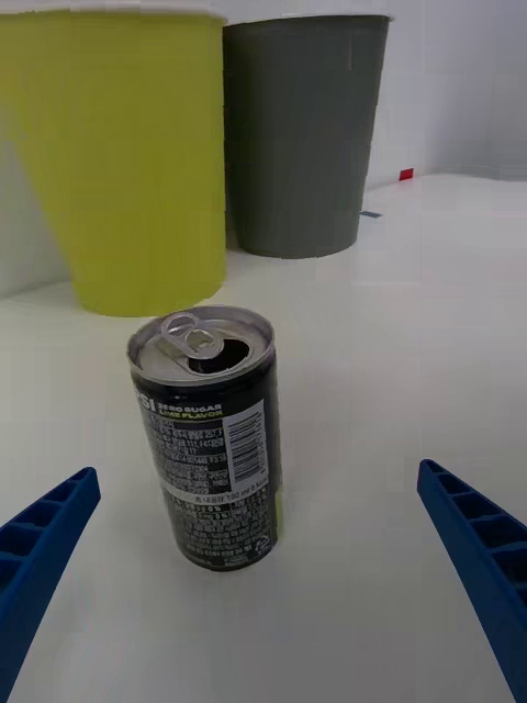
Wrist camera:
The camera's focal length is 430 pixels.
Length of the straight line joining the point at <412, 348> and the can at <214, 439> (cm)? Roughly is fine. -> Somewhere around 23 cm.
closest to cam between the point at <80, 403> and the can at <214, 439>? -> The can at <214, 439> sits closer.
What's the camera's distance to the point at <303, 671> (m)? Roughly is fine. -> The camera is 0.15 m from the point at <303, 671>.
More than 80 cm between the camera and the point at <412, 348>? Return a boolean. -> False
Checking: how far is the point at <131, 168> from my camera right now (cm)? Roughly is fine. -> I'd say 33 cm.
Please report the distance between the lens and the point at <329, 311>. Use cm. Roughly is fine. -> It's roughly 39 cm from the lens.
